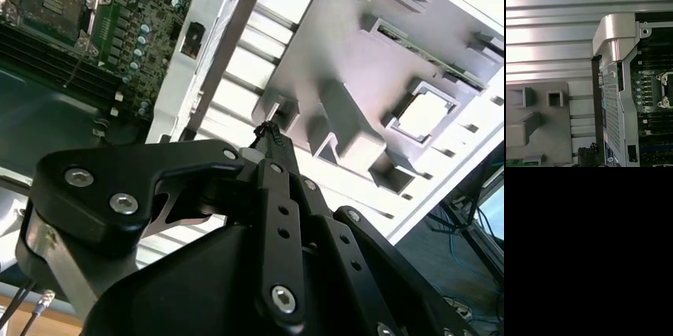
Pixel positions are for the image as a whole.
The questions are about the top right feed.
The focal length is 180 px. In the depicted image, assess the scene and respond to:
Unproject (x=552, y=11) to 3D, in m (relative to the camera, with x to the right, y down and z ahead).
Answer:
(-0.079, -0.155, 0.381)

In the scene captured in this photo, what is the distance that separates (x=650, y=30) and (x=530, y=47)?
250 mm

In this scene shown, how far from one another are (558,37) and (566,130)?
0.646ft

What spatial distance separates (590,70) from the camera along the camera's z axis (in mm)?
385

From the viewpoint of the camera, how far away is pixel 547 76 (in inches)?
14.83

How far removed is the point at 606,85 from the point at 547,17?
0.199 m

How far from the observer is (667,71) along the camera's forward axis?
14.95 inches

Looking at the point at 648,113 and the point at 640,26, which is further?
the point at 648,113

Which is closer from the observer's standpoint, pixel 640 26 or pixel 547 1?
pixel 640 26

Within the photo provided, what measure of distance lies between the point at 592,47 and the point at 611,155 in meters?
0.227

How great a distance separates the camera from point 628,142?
21.5cm

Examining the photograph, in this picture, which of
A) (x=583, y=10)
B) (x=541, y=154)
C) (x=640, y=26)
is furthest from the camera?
(x=583, y=10)

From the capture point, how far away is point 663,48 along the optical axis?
0.380 metres

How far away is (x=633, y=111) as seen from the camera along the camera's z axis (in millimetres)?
216

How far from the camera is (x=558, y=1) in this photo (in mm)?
383

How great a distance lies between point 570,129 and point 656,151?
173mm

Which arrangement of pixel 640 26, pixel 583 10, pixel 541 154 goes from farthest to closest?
1. pixel 583 10
2. pixel 541 154
3. pixel 640 26

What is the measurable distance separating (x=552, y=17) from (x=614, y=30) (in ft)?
0.691

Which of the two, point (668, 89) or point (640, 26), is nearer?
point (640, 26)

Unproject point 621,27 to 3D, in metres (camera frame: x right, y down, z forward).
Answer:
(0.038, -0.067, 0.219)

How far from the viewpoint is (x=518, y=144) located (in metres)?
0.226

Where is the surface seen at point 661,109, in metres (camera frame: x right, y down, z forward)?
(0.146, 0.053, 0.375)

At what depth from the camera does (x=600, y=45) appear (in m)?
0.257
